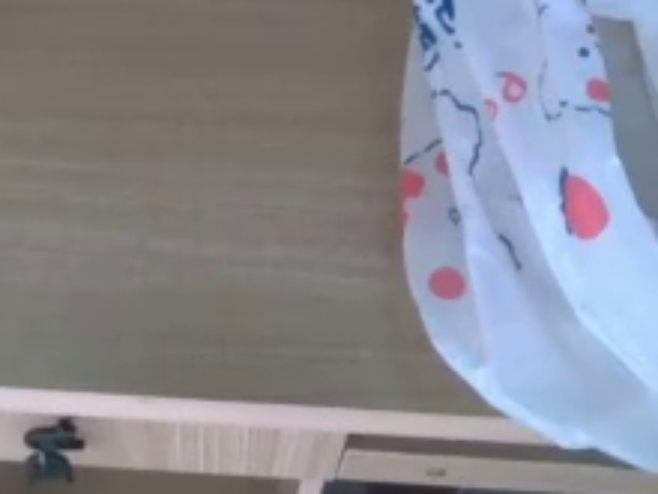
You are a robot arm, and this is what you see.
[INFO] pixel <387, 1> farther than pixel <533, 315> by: 160 millimeters
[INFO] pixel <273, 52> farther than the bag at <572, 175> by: 156 millimeters
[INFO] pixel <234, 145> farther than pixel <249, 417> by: 70 millimeters
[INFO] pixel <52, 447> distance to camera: 473 millimeters
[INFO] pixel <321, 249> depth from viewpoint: 481 millimeters
